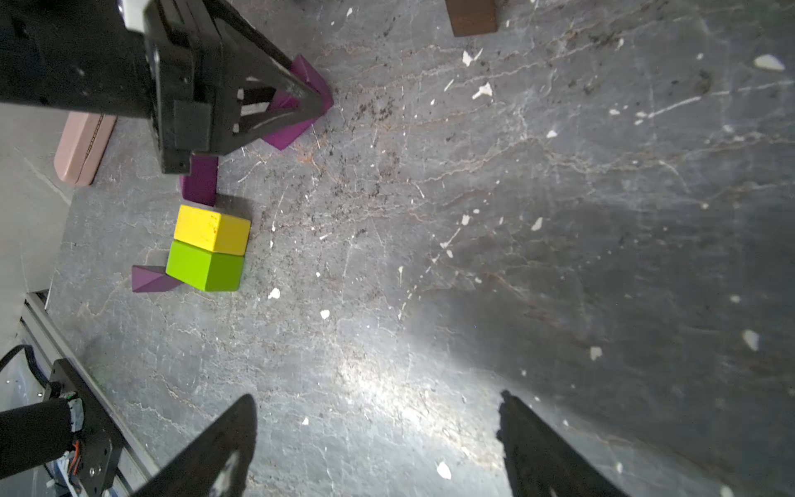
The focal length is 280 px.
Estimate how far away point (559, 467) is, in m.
0.064
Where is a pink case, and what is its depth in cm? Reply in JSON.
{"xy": [87, 131], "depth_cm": 37.9}
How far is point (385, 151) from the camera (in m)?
0.193
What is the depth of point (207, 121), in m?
0.148
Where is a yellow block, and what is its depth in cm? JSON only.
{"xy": [213, 232], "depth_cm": 22.0}
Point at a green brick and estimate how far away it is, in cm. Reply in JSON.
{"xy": [211, 271], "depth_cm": 22.1}
